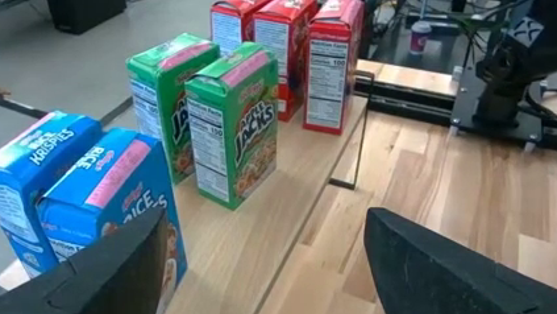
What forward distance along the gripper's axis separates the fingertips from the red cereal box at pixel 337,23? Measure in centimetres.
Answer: About 30.9 centimetres
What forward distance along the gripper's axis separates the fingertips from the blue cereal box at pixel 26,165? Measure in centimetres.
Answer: About 13.0 centimetres
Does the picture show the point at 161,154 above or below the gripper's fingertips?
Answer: Above
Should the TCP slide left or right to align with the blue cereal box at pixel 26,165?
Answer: Left
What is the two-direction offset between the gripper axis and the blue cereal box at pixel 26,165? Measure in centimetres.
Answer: Left by 12.9 centimetres, then down by 3.4 centimetres
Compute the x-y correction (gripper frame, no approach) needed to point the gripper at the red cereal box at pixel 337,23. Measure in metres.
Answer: Right by 0.084 metres, then up by 0.035 metres
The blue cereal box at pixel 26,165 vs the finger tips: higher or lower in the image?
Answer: Higher
